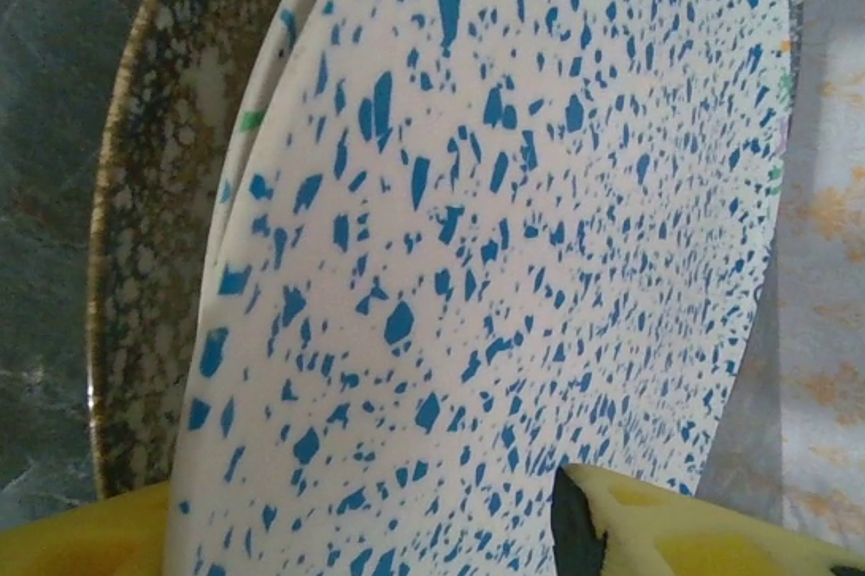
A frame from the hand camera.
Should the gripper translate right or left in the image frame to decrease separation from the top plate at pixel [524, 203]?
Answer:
right
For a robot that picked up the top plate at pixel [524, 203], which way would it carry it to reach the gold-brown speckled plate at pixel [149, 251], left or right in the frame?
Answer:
left
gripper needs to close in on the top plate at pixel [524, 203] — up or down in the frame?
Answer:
up
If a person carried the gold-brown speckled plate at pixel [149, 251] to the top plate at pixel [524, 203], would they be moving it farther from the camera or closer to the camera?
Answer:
farther
